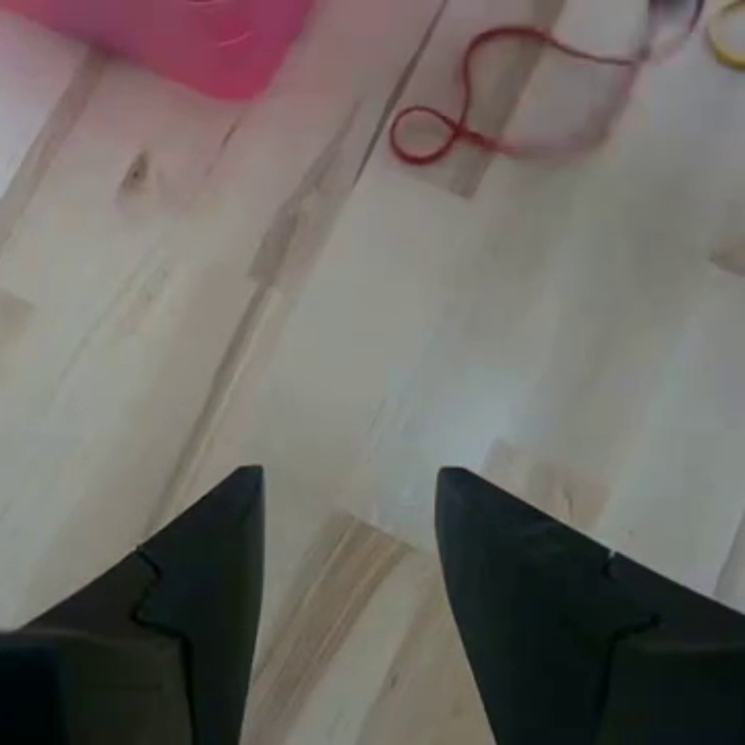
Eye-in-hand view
The pink bin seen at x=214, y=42 lies to the gripper's left.
The depth at the pink bin is 23.7 centimeters.
In the wrist view, the vertical jog that puts the tool tip in line with the pink bin is 8.8 centimeters up.
